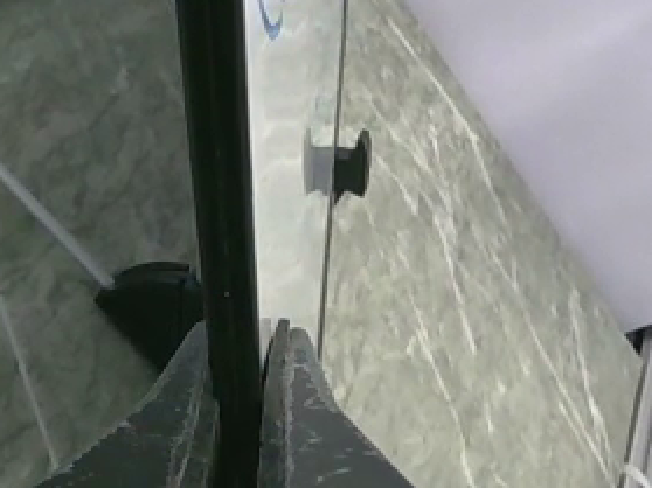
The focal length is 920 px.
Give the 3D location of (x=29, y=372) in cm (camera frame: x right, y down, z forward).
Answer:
(-9.3, 4.0, 28.5)

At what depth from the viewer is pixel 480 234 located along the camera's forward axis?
0.560 meters

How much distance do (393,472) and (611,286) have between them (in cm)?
65.2

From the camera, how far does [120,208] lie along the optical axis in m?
0.343

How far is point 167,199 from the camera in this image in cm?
36.4

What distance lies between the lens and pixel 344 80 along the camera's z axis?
20.28 inches

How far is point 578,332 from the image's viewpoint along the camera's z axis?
0.611m

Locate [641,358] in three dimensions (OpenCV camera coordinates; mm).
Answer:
(230, 84, 676)

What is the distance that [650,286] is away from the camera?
69.8cm

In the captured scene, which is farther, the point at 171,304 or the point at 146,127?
the point at 146,127

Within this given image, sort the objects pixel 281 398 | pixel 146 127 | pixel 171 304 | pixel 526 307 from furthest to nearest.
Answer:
pixel 526 307, pixel 146 127, pixel 171 304, pixel 281 398

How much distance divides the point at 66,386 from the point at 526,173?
18.37 inches

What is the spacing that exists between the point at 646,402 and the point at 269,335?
0.574 metres

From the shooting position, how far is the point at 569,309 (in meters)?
0.614

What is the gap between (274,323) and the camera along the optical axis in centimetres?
12.8

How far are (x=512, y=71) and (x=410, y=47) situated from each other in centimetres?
9.8

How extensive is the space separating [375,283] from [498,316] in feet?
0.378

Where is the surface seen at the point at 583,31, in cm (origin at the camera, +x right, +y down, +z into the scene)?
(17.5, -14.5, 62.7)

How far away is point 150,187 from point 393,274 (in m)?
0.154

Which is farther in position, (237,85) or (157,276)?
(157,276)

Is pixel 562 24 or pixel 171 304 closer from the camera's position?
pixel 171 304

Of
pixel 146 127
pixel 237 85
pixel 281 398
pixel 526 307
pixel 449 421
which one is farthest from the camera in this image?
pixel 526 307

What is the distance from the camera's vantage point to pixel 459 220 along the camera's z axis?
546 millimetres
